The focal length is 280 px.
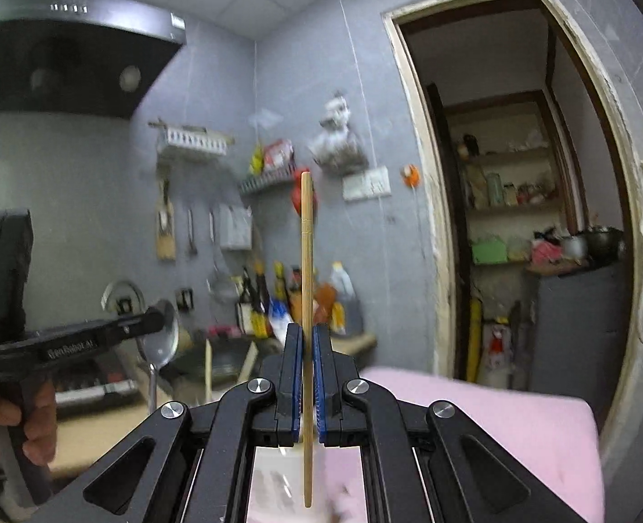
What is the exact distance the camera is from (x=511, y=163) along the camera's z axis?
1620 mm

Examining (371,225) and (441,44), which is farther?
(441,44)

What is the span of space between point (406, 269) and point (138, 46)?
1.00m

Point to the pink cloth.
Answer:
[536,433]

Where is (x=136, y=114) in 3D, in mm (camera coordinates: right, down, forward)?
(-669, -542, 752)

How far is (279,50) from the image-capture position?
3.641 ft

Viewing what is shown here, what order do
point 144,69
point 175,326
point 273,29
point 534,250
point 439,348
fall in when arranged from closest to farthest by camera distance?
1. point 175,326
2. point 144,69
3. point 439,348
4. point 273,29
5. point 534,250

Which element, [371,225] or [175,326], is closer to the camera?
[175,326]

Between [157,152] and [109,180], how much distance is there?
21.6 centimetres

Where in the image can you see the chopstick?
[307, 273]

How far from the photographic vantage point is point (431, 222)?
0.79 meters

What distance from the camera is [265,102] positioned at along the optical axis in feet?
3.85

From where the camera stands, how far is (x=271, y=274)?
1.16 metres

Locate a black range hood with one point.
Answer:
(61, 56)

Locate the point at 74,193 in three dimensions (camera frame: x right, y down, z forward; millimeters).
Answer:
(-770, -213, 597)

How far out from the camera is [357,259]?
0.94 metres

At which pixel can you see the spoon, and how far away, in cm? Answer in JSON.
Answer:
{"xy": [163, 336], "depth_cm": 19.9}

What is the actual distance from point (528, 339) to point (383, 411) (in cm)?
138.9

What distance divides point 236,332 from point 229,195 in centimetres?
55.8

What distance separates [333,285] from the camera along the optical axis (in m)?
0.91

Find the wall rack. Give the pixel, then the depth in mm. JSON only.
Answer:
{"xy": [270, 178], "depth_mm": 1021}

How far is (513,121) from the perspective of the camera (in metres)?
1.54

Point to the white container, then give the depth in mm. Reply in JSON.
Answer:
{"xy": [279, 491], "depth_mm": 183}
